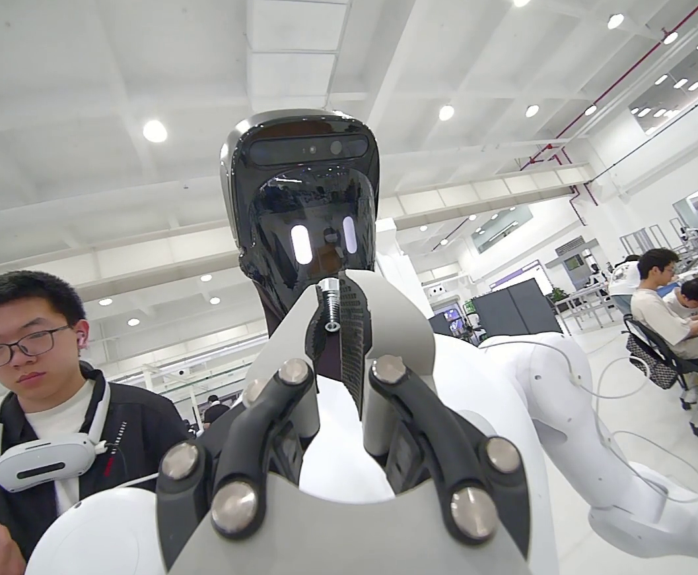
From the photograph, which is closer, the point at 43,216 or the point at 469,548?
the point at 469,548

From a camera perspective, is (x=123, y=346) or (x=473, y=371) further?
(x=123, y=346)

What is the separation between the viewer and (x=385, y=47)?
317.0 cm

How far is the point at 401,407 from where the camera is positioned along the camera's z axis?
3.12 inches

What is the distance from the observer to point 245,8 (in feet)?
8.222

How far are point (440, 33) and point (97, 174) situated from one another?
387.1cm

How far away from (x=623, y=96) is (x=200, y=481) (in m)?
7.305

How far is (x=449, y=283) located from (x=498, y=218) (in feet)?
5.472

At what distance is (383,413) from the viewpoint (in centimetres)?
8.4

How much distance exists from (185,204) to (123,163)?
790 millimetres

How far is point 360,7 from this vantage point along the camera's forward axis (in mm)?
2865

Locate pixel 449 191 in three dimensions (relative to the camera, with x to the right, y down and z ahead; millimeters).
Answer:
(1690, -1663, 5456)

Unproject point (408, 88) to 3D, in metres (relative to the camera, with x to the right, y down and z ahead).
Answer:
(0.679, -2.384, 3.743)

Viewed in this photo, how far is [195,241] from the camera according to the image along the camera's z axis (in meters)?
4.124

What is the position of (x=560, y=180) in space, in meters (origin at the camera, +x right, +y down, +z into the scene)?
(4.053, -2.081, 5.890)

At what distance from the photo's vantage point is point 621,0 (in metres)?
3.460

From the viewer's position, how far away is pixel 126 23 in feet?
7.563

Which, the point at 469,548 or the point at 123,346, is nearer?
the point at 469,548

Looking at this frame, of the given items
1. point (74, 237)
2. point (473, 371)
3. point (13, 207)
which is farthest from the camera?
point (74, 237)

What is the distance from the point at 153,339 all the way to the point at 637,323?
6.700 metres

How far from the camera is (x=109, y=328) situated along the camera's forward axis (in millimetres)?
5559

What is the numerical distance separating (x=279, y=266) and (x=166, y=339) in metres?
6.493

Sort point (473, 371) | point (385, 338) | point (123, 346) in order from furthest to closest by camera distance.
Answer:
1. point (123, 346)
2. point (473, 371)
3. point (385, 338)
